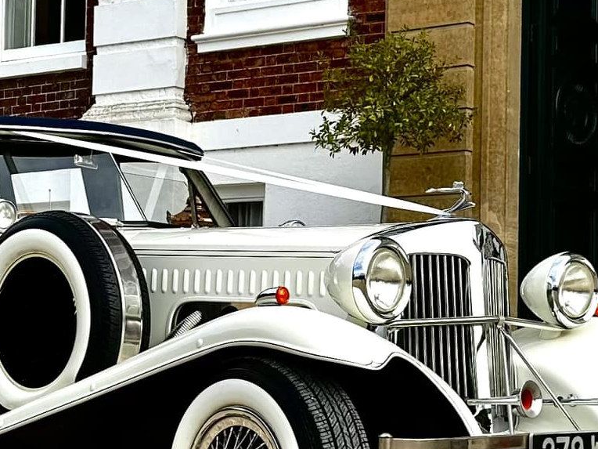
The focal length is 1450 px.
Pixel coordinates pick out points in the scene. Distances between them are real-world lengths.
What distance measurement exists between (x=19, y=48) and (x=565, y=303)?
8.32 meters

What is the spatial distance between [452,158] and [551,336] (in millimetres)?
4737

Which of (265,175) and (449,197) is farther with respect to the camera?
(449,197)

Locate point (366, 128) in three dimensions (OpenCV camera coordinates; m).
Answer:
(0.42, -0.60, 9.18)

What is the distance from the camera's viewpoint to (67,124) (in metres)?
5.95

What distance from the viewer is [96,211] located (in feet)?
18.7

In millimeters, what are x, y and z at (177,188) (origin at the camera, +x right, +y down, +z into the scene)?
(-516, -153, 6127)

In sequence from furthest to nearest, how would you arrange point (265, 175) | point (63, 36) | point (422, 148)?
point (63, 36), point (422, 148), point (265, 175)

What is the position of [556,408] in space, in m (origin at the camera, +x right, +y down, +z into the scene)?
(0.86, 0.62, 4.95)

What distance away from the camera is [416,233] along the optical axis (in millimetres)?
4648

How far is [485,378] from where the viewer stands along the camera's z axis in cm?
479

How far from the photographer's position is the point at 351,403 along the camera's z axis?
4.20m

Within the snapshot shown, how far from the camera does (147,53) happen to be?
37.3 ft

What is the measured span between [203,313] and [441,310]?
84cm

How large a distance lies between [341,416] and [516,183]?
6.26 metres

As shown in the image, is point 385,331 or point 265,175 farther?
point 265,175

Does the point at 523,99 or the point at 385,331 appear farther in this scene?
the point at 523,99

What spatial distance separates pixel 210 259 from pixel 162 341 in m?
0.34

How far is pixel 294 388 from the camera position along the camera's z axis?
4.13m

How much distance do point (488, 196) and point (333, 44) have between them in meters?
1.64

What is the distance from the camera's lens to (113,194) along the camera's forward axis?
5817mm

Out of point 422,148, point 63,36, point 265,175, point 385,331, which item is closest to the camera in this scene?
point 385,331

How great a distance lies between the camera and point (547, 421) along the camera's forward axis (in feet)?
16.3
